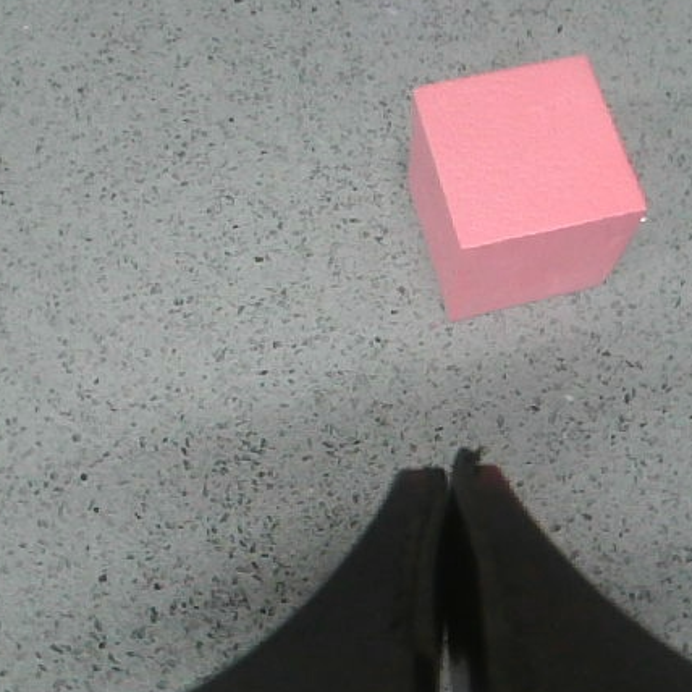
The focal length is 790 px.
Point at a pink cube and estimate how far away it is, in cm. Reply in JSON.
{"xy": [529, 202], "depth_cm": 23.9}
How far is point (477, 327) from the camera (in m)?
0.29
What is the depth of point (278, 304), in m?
0.28
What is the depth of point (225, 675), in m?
0.07
